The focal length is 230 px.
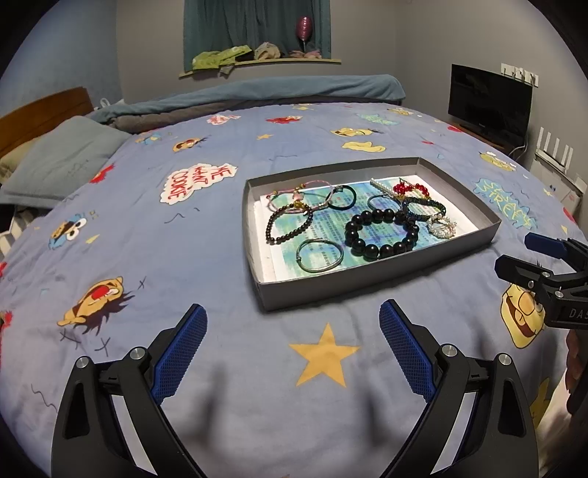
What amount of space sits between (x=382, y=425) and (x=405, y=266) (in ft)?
0.440

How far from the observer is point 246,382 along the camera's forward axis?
0.138 m

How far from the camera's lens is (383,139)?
1.684ft

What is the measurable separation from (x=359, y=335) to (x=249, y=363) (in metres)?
0.087

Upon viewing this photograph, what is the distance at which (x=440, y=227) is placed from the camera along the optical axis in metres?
0.241

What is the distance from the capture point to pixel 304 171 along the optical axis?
31.3cm

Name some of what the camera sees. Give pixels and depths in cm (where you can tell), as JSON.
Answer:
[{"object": "small dark bead strand", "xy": [287, 224]}, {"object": "thin green bangle", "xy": [320, 256]}, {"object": "folded blanket", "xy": [276, 92], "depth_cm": 98.4}, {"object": "TV", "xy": [489, 105]}, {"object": "blue cartoon-print cover", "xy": [184, 257], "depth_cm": 23.8}, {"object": "big black bead bracelet", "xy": [380, 234]}]

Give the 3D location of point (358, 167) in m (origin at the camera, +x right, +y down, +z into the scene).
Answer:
(0.099, -0.116, 0.324)

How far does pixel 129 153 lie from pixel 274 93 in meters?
0.765

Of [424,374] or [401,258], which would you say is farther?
[401,258]

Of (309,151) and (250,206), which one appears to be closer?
(250,206)

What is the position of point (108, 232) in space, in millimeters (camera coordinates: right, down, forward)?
(-309, -17, 282)

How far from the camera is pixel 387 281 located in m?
0.191

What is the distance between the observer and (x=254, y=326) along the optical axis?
0.172 metres

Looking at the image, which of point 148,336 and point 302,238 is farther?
point 302,238

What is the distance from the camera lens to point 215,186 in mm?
361

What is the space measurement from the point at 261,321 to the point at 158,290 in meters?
0.120

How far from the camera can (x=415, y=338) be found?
0.250 ft
